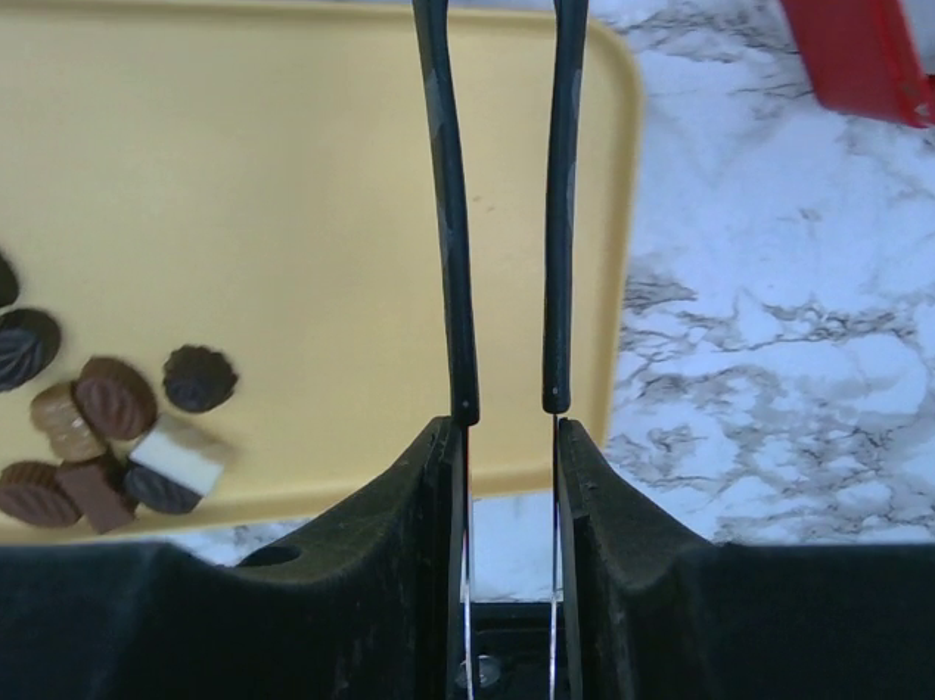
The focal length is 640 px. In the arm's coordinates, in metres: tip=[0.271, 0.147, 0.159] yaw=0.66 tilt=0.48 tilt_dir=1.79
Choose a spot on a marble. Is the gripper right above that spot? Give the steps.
Marble: pixel (888, 273)
Spot straight below the gripper: (449, 256)
Error right in the image ≈ 0.229 m
Error up in the image ≈ -0.027 m
Image right, in the arm's axes = (cos(yaw), sin(yaw)) = (cos(0.66), sin(0.66)) = (0.790, 0.613)
Image up, in the arm's axes = (-sin(yaw), cos(yaw)) = (-0.613, 0.790)
Move = error right · image right + error up · image up = 0.229 · (0.790, 0.613) + (-0.027) · (-0.613, 0.790) = (0.197, 0.119) m
New position = tip + move = (0.271, 0.147) + (0.197, 0.119) = (0.468, 0.266) m
Distance to move = √(0.197² + 0.119²) = 0.230 m
Lined up (within 0.02 m)? 0.230 ≥ 0.02, so no
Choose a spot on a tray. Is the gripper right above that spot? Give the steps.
Tray: pixel (173, 143)
Spot straight below the gripper: (449, 256)
Error right in the image ≈ -0.099 m
Error up in the image ≈ 0.052 m
Image right, in the arm's axes = (cos(yaw), sin(yaw)) = (cos(0.66), sin(0.66)) = (0.790, 0.613)
Image up, in the arm's axes = (-sin(yaw), cos(yaw)) = (-0.613, 0.790)
Move = error right · image right + error up · image up = -0.099 · (0.790, 0.613) + 0.052 · (-0.613, 0.790) = (-0.110, -0.020) m
New position = tip + move = (0.271, 0.147) + (-0.110, -0.020) = (0.161, 0.127) m
Distance to move = √((-0.110)² + (-0.020)²) = 0.112 m
Lined up (within 0.02 m)? 0.112 ≥ 0.02, so no
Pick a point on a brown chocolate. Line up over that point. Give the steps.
Brown chocolate: pixel (115, 398)
Spot straight below the gripper: (449, 256)
Error right in the image ≈ -0.140 m
Error up in the image ≈ -0.045 m
Image right, in the arm's axes = (cos(yaw), sin(yaw)) = (cos(0.66), sin(0.66)) = (0.790, 0.613)
Image up, in the arm's axes = (-sin(yaw), cos(yaw)) = (-0.613, 0.790)
Move = error right · image right + error up · image up = -0.140 · (0.790, 0.613) + (-0.045) · (-0.613, 0.790) = (-0.083, -0.121) m
New position = tip + move = (0.271, 0.147) + (-0.083, -0.121) = (0.188, 0.026) m
Distance to move = √((-0.083)² + (-0.121)²) = 0.147 m
Lined up to begin with (within 0.02 m)? 0.147 ≥ 0.02, so no
